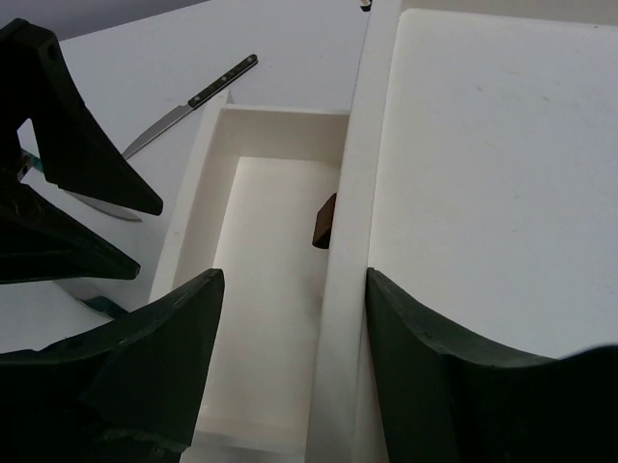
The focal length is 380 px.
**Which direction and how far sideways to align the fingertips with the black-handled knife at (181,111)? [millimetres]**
162 mm to the left to line up with the black-handled knife at (181,111).

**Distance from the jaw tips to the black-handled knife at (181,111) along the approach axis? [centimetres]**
35 cm.

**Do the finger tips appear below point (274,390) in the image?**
No.

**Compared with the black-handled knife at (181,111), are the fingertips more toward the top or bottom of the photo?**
The fingertips are nearer the bottom of the photo than the black-handled knife at (181,111).

